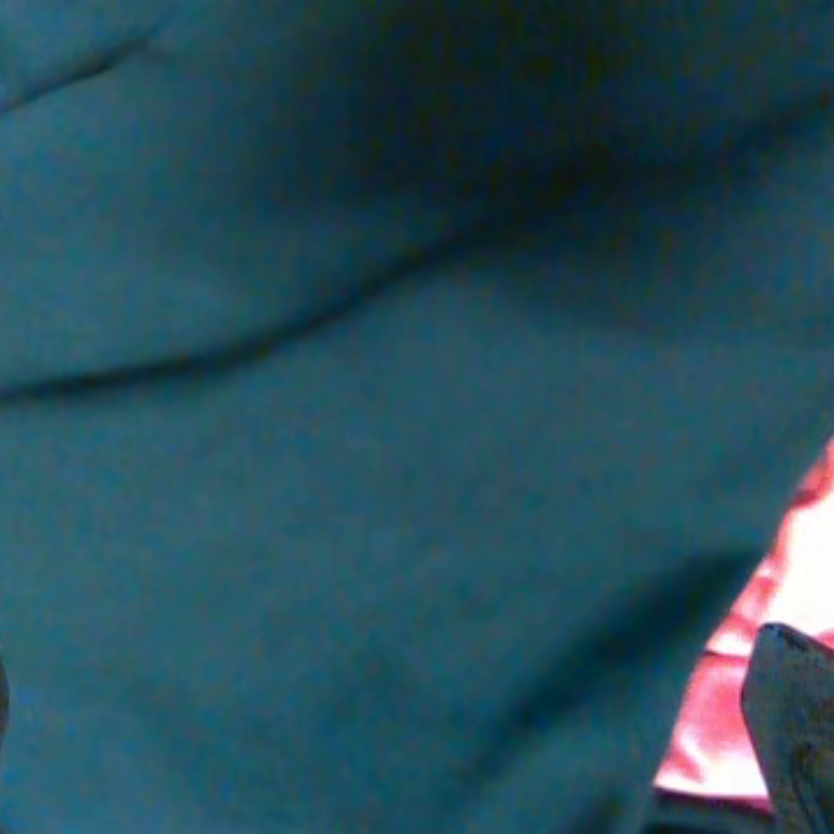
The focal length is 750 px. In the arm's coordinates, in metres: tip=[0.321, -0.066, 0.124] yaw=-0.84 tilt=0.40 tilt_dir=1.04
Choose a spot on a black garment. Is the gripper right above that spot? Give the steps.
Black garment: at (306, 357)
Going straight down, the gripper lands at: (427, 506)
Error right in the image: about -0.038 m
Error up in the image: about 0.045 m
Image right, in the arm's axes = (cos(yaw), sin(yaw)) = (cos(-0.84), sin(-0.84)) = (0.667, -0.745)
Image up, in the arm's axes = (-sin(yaw), cos(yaw)) = (0.745, 0.667)
Move = error right * image right + error up * image up = -0.038 * (0.667, -0.745) + 0.045 * (0.745, 0.667) = (0.008, 0.058) m
New position = tip + move = (0.321, -0.066) + (0.008, 0.058) = (0.329, -0.008) m
Distance to move = sqrt(0.008^2 + 0.058^2) = 0.059 m
Lined up (within 0.02 m)? 0.059 >= 0.02, so no
